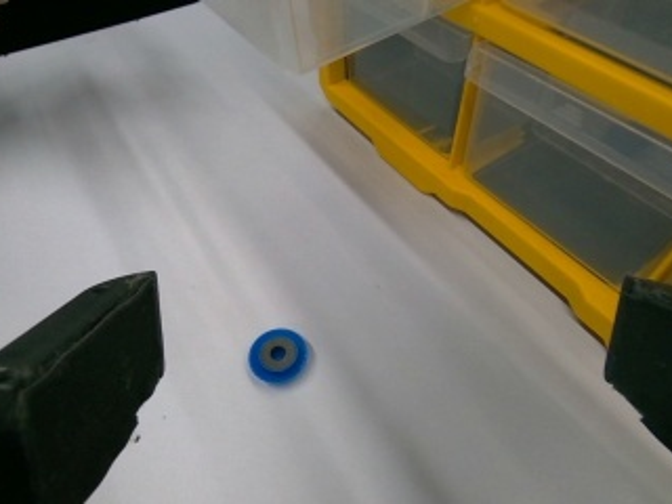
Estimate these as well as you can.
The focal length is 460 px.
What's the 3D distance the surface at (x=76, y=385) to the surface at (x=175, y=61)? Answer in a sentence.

I'd say 16.4in.

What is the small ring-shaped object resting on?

The small ring-shaped object is resting on a flat, pale surface.

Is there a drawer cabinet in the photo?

Yes, there is.

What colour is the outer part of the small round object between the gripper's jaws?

Blue.

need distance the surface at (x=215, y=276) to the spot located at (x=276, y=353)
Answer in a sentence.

My estimate is 2.5in.

